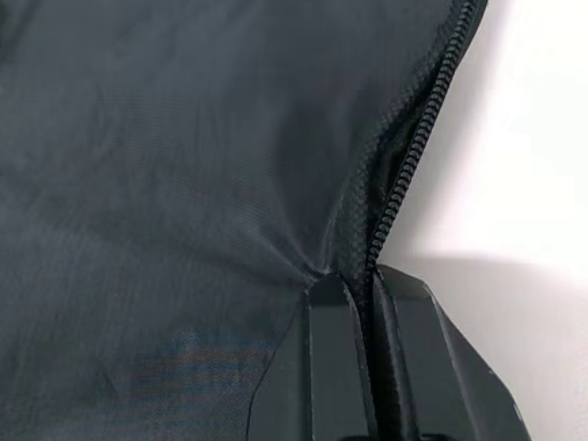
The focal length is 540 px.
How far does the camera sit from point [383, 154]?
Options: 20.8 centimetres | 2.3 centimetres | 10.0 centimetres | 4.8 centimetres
10.0 centimetres
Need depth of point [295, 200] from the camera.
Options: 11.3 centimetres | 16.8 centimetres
11.3 centimetres
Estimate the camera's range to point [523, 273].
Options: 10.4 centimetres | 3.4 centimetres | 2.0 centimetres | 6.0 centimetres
10.4 centimetres
